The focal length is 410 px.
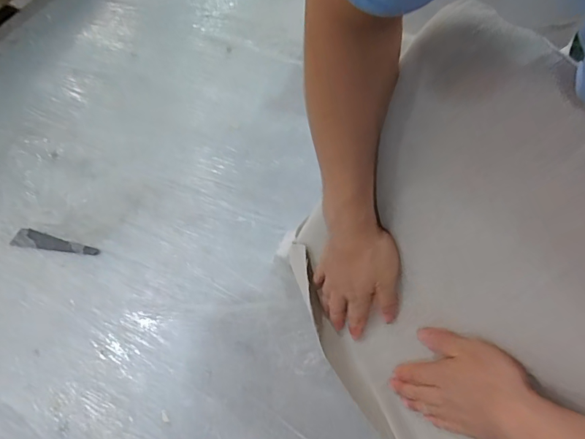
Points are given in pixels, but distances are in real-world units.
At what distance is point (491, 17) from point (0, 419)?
742 millimetres

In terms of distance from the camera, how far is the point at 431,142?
400 millimetres

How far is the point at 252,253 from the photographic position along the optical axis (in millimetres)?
668

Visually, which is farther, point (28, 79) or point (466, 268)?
point (28, 79)

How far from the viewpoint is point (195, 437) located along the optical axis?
0.523m

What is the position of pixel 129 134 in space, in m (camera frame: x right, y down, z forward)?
(-0.316, -0.163, 0.784)

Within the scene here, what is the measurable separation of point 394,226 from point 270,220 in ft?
0.878

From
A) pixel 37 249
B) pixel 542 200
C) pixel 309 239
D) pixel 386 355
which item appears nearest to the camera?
pixel 542 200

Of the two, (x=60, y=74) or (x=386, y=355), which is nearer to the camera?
(x=386, y=355)

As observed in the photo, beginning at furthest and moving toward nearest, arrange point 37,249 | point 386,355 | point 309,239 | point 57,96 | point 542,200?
point 57,96 → point 37,249 → point 309,239 → point 386,355 → point 542,200

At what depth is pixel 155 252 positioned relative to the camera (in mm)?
662

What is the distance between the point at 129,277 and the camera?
0.641 meters

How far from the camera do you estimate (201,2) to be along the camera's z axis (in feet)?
3.316

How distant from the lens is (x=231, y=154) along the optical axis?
763 millimetres

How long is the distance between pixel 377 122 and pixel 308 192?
30.6cm

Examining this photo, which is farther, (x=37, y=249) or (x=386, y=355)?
(x=37, y=249)

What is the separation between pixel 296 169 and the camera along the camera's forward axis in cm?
74.9

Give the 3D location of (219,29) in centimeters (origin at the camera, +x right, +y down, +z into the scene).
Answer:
(-16.8, -42.7, 94.3)

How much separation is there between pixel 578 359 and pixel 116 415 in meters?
0.534

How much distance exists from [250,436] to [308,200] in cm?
37.8

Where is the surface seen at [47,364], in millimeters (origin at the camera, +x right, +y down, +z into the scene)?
(-359, 211, 570)

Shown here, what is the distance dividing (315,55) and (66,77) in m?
0.730

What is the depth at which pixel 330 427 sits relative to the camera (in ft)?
1.757
